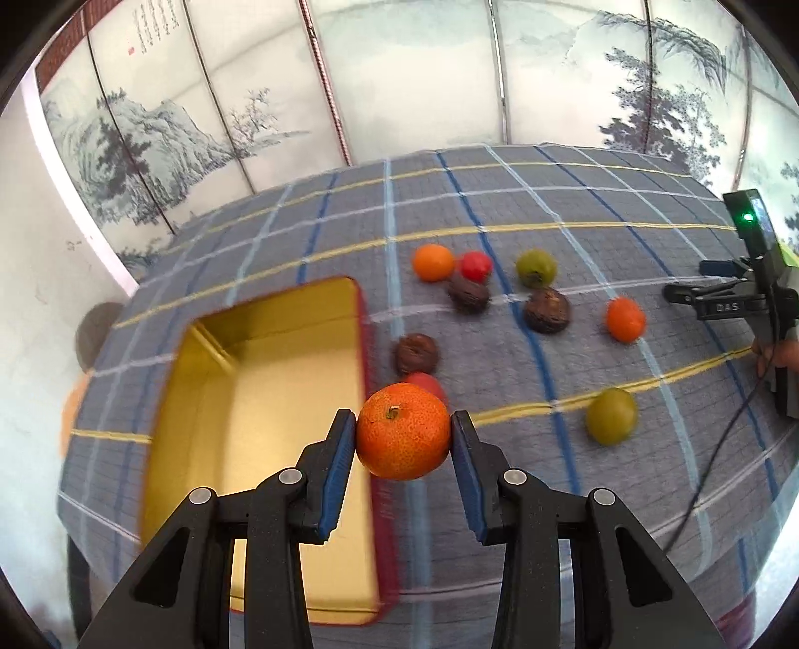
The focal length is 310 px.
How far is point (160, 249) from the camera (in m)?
1.16
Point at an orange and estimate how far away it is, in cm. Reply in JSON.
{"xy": [403, 432], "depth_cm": 10.2}
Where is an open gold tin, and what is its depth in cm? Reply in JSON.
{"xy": [280, 400], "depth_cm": 23.2}
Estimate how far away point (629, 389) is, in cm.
18.1
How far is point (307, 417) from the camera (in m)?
0.22
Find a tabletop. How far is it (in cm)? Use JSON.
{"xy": [550, 210], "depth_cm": 34.1}
